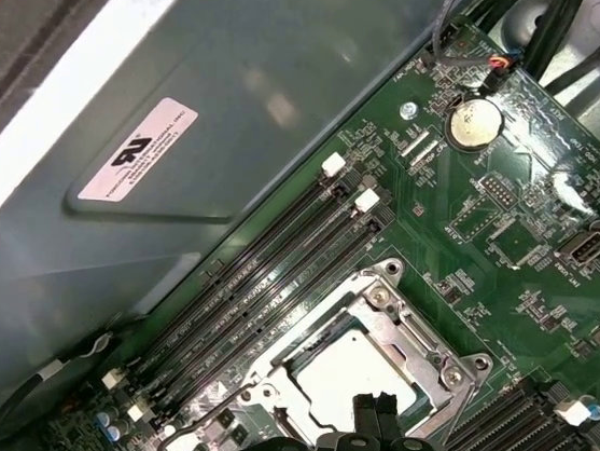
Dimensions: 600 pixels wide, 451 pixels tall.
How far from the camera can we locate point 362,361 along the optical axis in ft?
0.61

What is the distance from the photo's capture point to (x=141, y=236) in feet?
0.44

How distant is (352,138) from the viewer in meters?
0.19

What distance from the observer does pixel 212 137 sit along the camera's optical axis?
0.12 m

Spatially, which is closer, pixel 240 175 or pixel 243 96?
pixel 243 96

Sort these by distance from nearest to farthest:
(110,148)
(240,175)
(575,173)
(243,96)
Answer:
(110,148) < (243,96) < (240,175) < (575,173)

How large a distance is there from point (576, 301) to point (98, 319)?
199 mm

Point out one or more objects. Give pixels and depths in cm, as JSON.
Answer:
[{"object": "cpu cover", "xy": [420, 331], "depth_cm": 18.2}]

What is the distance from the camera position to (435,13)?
0.17 metres

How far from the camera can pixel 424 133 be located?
7.41 inches

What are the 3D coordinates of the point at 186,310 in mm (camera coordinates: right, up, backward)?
(-56, -42, -207)

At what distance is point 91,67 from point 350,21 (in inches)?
3.49

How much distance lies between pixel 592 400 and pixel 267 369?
0.14 metres

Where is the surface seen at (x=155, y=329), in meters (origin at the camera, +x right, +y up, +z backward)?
(-0.074, -0.053, -0.213)

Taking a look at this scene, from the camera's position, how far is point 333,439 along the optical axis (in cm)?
11.0

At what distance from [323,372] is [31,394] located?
0.415 ft

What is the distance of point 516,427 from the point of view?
17.7cm

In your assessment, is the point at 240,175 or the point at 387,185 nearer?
the point at 240,175
